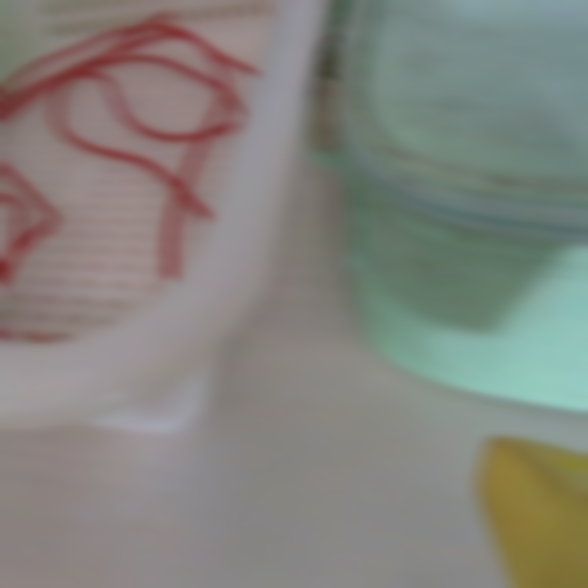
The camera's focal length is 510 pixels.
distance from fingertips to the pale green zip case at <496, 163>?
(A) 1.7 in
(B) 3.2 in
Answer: B
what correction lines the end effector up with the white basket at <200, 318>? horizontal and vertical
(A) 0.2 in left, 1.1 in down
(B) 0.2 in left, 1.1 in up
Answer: B
